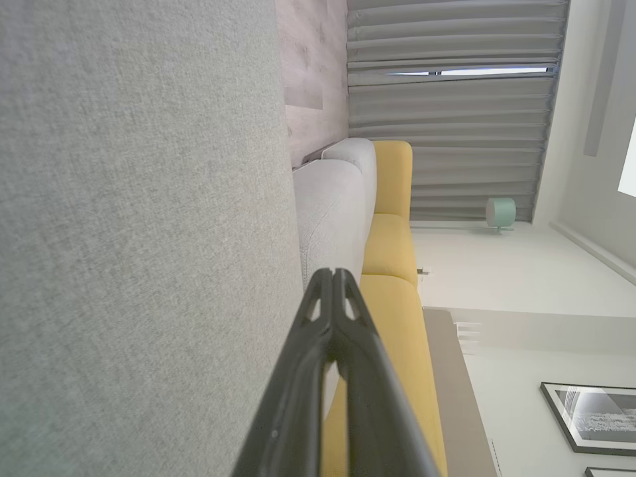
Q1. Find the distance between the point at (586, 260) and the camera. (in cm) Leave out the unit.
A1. 250.8

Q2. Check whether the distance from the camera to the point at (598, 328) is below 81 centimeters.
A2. no

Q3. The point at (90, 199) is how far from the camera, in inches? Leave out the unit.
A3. 4.9

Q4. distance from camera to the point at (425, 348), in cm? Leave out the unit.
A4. 123.1

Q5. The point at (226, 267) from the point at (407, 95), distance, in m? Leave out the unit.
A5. 3.583

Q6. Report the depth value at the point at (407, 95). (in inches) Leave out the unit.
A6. 131.1

